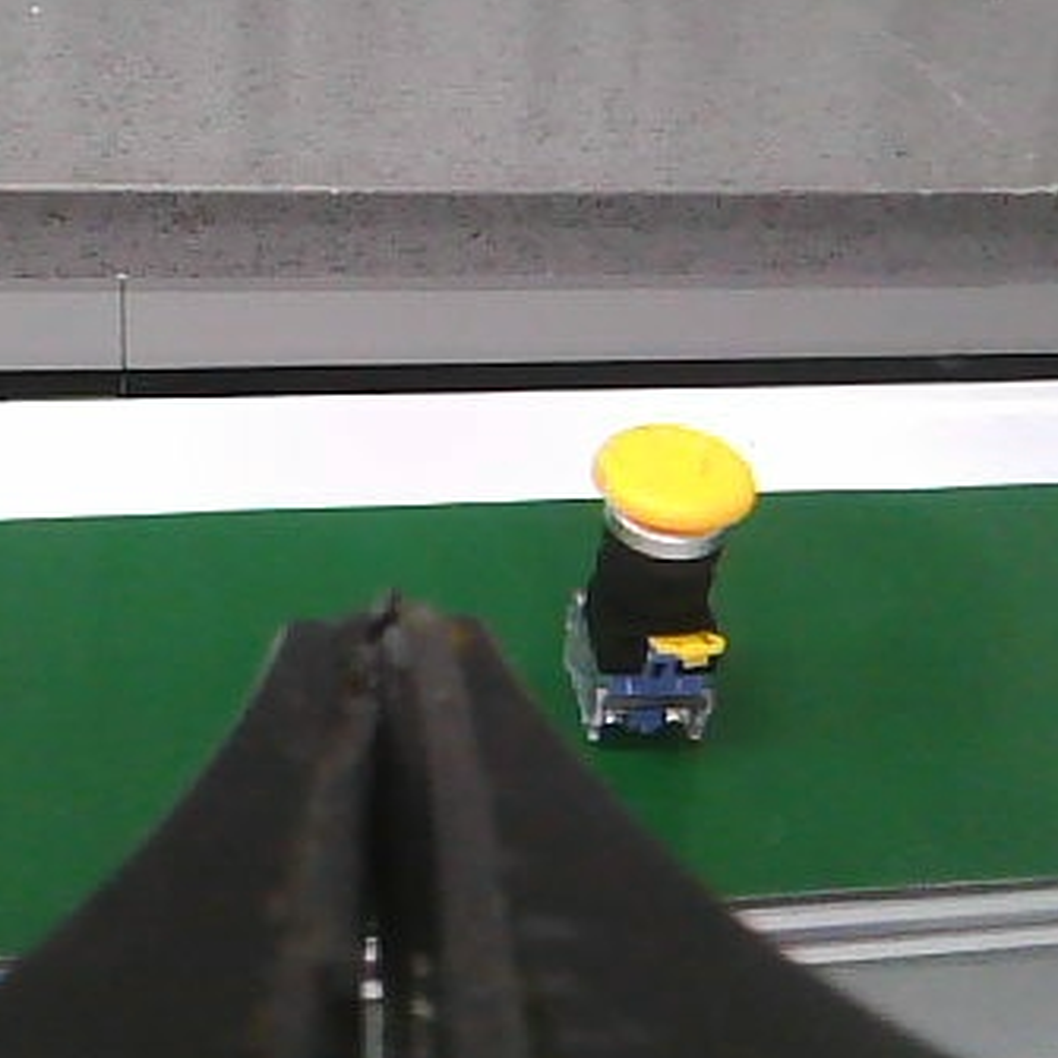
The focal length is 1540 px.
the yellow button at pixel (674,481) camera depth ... 35.4 centimeters
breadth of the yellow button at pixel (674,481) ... 3.7 centimeters
